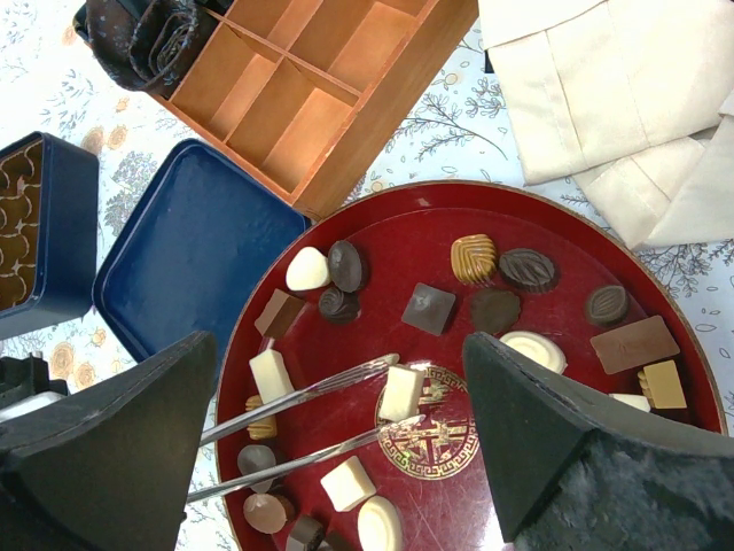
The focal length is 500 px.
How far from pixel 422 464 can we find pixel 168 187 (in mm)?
337

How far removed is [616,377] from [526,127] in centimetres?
15.3

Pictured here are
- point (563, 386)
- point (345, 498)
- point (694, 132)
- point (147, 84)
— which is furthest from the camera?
point (147, 84)

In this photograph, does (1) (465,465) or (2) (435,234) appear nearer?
(1) (465,465)

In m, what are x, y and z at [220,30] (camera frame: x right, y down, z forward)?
(-0.123, -0.205, 0.409)

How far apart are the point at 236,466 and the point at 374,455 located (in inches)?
4.03

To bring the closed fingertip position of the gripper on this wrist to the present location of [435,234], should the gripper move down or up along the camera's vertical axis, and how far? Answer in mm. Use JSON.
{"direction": "up", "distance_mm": 47}

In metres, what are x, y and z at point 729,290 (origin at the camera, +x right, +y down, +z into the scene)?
(0.189, 0.008, 0.267)

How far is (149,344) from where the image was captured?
0.429 m

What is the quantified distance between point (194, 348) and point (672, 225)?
0.793 feet

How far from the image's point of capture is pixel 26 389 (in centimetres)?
15.9

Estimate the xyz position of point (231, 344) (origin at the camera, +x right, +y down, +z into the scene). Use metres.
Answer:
(-0.101, 0.051, 0.361)

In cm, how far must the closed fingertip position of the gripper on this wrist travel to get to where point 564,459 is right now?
7.8

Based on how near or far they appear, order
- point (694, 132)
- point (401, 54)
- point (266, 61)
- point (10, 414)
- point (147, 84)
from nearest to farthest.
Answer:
1. point (10, 414)
2. point (694, 132)
3. point (401, 54)
4. point (147, 84)
5. point (266, 61)

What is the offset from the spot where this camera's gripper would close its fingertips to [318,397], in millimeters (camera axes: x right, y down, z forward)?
(-26, 66, 198)

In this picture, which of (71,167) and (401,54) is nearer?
(401,54)

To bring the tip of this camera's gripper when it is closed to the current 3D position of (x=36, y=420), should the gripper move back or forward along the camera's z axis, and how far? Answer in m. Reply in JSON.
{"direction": "back", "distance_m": 0.072}

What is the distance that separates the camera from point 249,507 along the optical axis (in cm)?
33.3

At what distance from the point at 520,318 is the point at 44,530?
0.273 metres

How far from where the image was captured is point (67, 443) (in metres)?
0.067

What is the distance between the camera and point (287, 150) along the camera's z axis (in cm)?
40.5

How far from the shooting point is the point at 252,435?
34.7 centimetres

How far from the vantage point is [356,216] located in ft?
1.144

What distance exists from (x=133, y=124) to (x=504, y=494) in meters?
0.521

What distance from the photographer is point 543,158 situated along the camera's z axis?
12.00 inches

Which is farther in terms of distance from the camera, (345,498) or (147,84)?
(147,84)

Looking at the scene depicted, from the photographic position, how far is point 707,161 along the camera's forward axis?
8.90 inches
